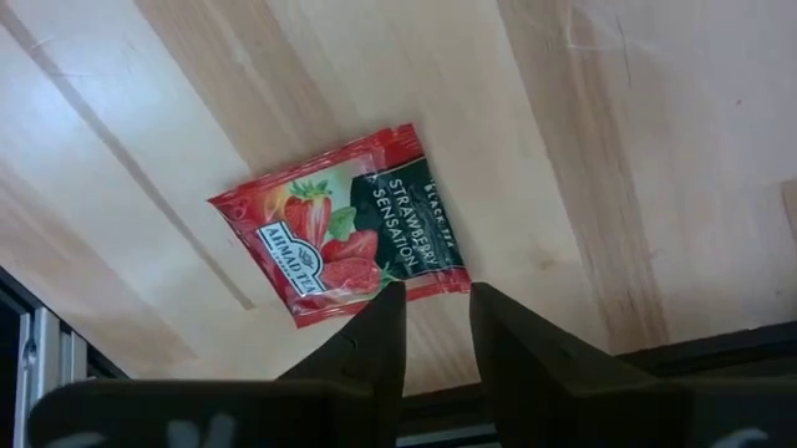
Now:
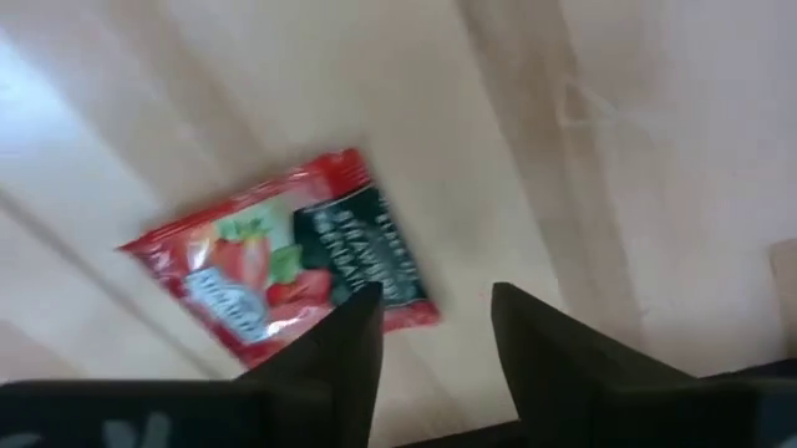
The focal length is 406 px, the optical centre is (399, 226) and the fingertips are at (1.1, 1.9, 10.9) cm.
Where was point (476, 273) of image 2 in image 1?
[504, 238]
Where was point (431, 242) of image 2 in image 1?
[467, 210]
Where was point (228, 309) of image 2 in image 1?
[290, 261]
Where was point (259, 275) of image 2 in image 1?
[320, 232]
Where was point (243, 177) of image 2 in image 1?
[317, 146]
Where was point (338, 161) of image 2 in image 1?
[395, 135]
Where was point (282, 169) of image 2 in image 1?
[348, 141]
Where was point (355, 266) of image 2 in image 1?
[402, 229]
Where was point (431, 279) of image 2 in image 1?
[465, 246]
